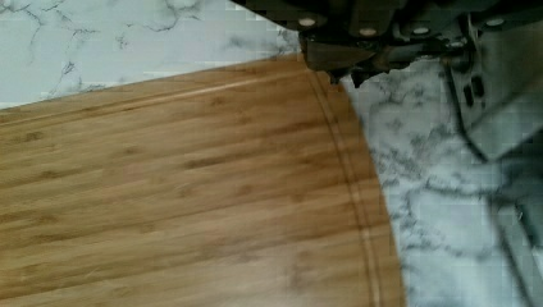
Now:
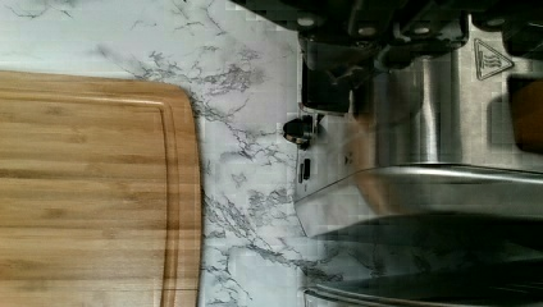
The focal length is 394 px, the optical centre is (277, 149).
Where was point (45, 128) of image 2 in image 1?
[214, 118]
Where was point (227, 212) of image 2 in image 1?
[393, 160]
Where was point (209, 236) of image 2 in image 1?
[383, 186]
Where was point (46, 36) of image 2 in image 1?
[185, 42]
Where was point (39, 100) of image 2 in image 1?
[201, 95]
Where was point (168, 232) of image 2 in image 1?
[348, 185]
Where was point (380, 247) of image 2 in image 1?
out of view
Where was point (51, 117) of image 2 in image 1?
[216, 107]
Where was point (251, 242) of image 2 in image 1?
[426, 183]
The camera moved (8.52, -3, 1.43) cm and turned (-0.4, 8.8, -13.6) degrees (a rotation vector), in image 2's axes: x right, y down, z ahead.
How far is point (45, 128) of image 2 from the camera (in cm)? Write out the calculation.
In image 1: (214, 118)
Lens distortion: small
With the camera's turn undone = (214, 118) rotated by (0.4, -8.8, 13.6) degrees = (160, 92)
Shift in x = 160 - 45 = 115 px
Pixels from centre = 160 - 277 = -117 px
Depth = (focal length * move right - pixels from centre * move ahead) / shift = (394 * 8.52 - (-117) * 1.43) / 115 = (3356.88 - (-167.31)) / 115 = 3524.19 / 115 = 30.6 cm
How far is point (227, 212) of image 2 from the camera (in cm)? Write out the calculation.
In image 1: (393, 160)
Lens distortion: small
With the camera's turn undone = (393, 160) rotated by (0.4, -8.8, 13.6) degrees = (325, 176)
Shift in x = 325 - 227 = 98 px
Pixels from centre = 325 - 277 = 48 px
Depth = (focal length * move right - pixels from centre * move ahead) / shift = (394 * 8.52 - 48 * 1.43) / 98 = (3356.88 - 68.64) / 98 = 3288.24 / 98 = 33.6 cm
